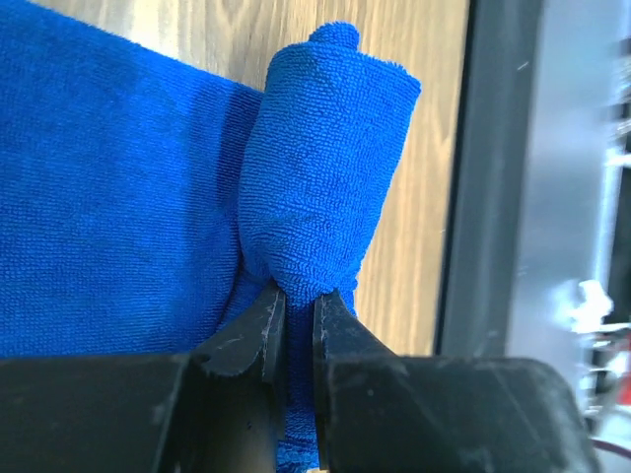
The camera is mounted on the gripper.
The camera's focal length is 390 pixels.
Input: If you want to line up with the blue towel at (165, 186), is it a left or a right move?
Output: left
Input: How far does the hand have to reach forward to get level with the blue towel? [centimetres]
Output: 1.5
